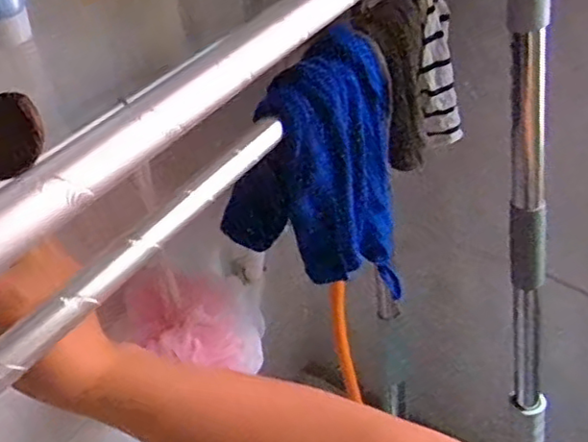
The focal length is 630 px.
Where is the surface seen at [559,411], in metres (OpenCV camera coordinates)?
(0.350, 0.252, 0.834)

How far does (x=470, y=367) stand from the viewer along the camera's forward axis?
0.928m

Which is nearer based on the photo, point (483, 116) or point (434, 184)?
point (483, 116)

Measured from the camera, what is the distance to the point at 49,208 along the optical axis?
178 millimetres

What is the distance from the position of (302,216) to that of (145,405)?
17.1 centimetres

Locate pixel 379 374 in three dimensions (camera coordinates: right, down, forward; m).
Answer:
(0.136, 0.243, 1.000)

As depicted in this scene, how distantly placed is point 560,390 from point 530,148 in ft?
1.489

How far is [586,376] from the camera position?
2.575ft

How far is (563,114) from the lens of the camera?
728mm

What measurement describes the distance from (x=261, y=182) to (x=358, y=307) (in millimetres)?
544

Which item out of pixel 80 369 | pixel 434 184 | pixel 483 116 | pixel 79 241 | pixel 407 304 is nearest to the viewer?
pixel 80 369

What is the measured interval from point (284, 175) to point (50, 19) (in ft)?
0.587

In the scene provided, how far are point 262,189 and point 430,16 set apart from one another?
7.77 inches

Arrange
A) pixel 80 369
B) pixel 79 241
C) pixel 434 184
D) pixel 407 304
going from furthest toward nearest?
1. pixel 407 304
2. pixel 434 184
3. pixel 79 241
4. pixel 80 369

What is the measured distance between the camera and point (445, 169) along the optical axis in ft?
2.479

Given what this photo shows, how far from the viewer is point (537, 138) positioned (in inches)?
19.18

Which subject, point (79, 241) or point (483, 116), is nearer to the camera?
point (79, 241)

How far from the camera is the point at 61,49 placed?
1.275ft

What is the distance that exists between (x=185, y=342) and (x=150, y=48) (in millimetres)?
224

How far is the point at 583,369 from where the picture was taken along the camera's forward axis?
2.565ft

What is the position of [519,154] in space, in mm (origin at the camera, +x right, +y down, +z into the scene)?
(178, -53, 504)

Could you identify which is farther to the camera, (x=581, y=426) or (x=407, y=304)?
(x=407, y=304)

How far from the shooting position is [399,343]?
96.4cm
